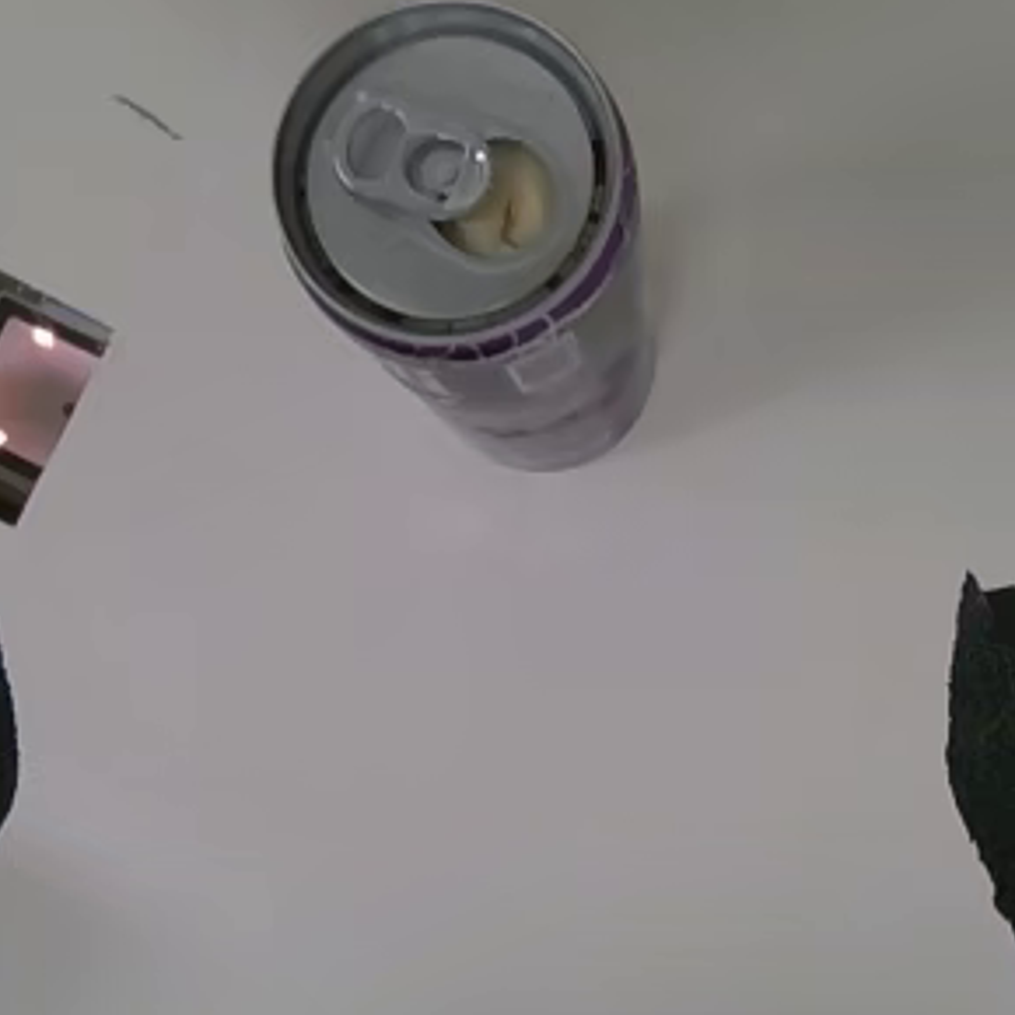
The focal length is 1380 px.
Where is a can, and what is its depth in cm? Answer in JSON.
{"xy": [456, 183], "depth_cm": 20.7}
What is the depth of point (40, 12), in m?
0.377
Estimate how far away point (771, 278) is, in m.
0.357
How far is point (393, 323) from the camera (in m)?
0.209
